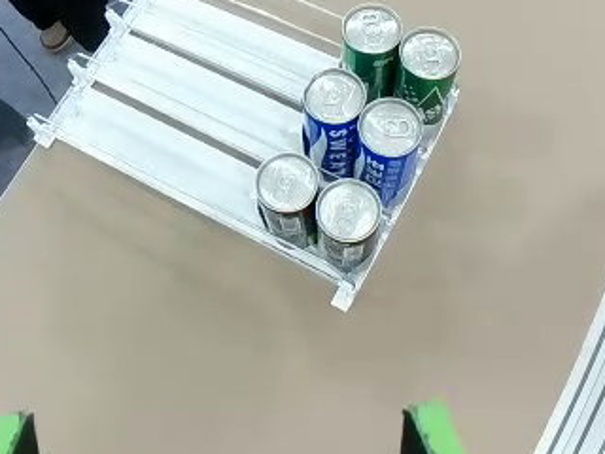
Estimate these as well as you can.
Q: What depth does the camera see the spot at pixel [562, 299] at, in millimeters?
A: 629mm
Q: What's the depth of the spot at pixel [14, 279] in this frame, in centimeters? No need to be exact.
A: 65cm
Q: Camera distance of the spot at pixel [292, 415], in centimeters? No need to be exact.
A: 61cm
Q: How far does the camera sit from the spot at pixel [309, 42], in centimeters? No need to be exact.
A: 72cm
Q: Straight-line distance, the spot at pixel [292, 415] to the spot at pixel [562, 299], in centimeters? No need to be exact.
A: 28cm
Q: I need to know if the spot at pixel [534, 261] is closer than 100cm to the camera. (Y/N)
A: Y
